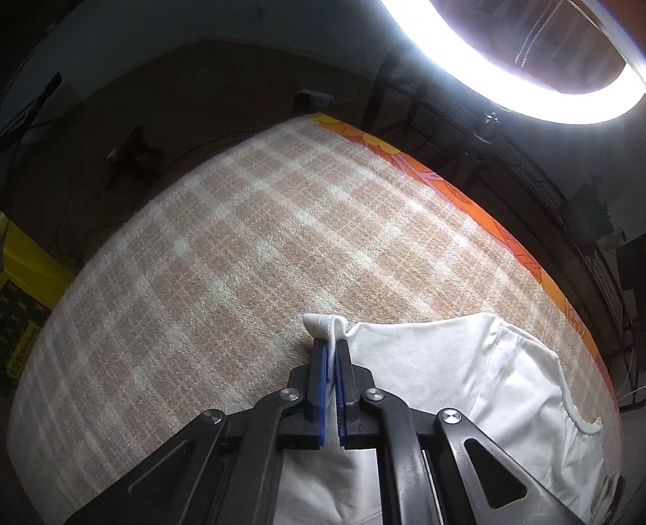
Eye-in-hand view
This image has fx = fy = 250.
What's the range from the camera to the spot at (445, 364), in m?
0.131 m

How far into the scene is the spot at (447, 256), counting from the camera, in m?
0.180 m

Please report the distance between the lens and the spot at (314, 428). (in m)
0.065 m

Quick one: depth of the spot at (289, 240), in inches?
6.7 in

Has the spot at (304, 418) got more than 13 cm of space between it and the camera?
no

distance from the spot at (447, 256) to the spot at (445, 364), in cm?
8.9 cm

